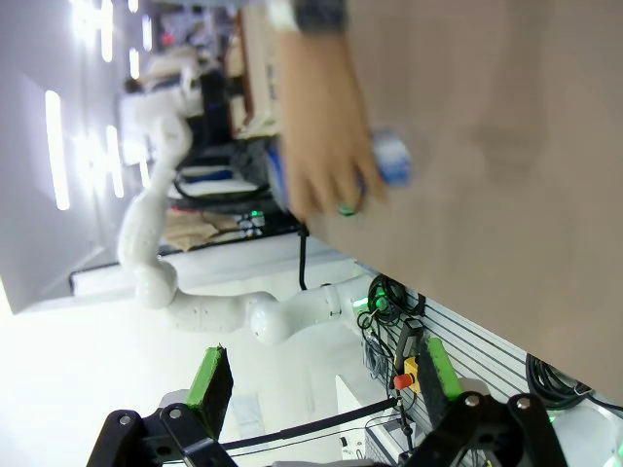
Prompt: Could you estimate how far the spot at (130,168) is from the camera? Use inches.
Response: 105.9 inches

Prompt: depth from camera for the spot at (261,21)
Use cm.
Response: 63.1 centimeters

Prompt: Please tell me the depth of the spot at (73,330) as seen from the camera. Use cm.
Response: 163.0 centimeters

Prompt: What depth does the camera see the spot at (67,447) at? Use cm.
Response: 173.4 centimeters

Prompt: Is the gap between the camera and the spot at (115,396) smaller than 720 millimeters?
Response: no

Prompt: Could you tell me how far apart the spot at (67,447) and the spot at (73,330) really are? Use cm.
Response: 100.2 centimeters

